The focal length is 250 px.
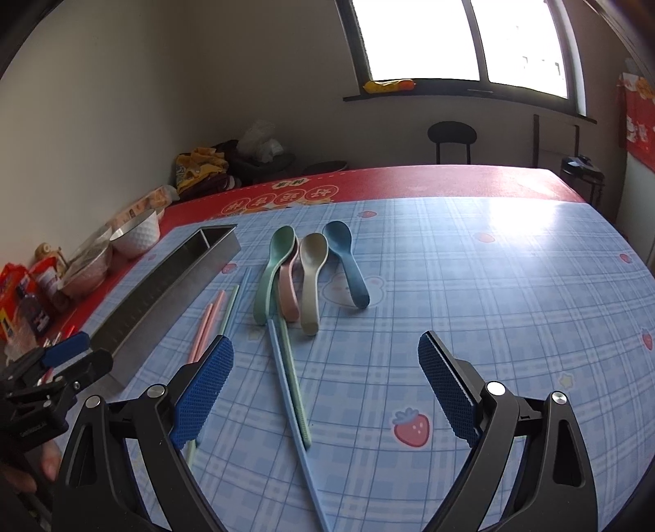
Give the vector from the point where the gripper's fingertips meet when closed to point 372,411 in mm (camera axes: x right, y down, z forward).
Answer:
(33, 60, 25)

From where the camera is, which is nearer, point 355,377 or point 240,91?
point 355,377

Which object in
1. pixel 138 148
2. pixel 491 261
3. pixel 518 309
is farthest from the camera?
pixel 138 148

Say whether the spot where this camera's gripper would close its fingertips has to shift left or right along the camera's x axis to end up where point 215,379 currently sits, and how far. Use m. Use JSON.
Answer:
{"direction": "left", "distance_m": 0.046}

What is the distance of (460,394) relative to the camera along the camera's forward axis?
0.07 m

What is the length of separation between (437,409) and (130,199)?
1.14 metres

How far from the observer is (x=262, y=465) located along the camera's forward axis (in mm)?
133

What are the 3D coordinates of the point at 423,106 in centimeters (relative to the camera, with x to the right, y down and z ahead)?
(48.8, -80.8, 96.9)

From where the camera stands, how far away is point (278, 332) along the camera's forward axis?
9.06 inches

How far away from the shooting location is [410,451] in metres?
0.12

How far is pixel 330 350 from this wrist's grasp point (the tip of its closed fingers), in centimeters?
8.1

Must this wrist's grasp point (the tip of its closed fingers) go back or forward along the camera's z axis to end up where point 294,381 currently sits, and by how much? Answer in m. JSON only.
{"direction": "forward", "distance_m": 0.053}

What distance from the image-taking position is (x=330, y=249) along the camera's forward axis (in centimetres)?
30.8

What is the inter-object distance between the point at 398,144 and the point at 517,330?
1199 millimetres

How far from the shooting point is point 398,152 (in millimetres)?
1145

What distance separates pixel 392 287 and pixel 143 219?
655mm

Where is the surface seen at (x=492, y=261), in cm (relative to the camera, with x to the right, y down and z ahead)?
(19.1, -1.2, 23.9)

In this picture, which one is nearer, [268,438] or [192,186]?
[268,438]

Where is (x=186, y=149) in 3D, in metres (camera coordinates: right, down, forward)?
(-0.693, -0.622, 1.045)

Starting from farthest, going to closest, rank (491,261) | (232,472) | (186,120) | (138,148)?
(186,120), (138,148), (491,261), (232,472)

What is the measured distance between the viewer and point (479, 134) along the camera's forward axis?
3.154ft

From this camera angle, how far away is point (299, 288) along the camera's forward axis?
26.8 centimetres

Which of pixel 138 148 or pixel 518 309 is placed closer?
pixel 518 309

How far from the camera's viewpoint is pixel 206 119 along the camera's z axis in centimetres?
113.8

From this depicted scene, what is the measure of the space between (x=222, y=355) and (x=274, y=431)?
95 millimetres

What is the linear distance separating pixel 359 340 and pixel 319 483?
0.12m

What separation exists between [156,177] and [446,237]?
1.15m
